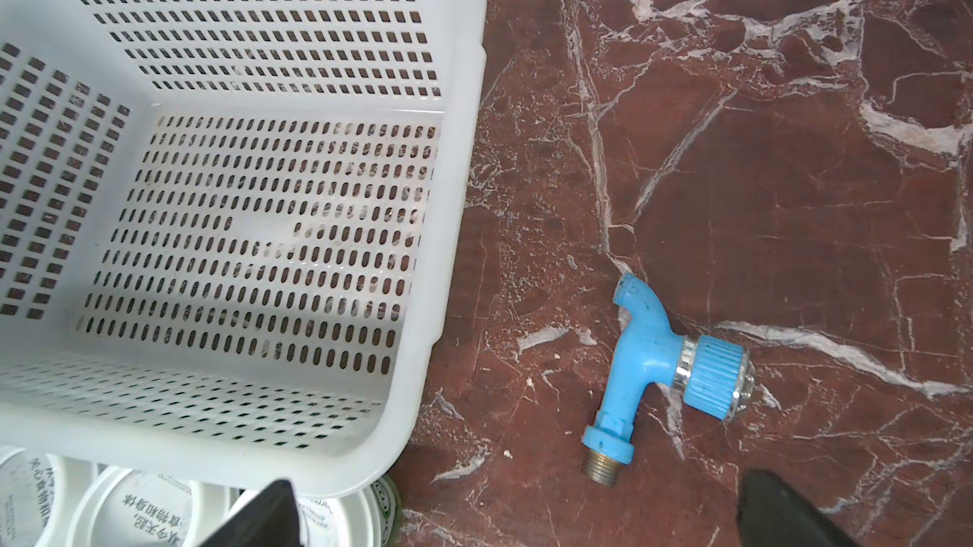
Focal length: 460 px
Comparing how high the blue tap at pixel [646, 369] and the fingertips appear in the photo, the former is higher.
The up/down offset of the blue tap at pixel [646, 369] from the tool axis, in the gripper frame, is 8.9 cm down.
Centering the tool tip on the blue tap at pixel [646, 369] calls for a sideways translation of 7.1 cm right.
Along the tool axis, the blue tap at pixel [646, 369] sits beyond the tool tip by 13.5 cm.
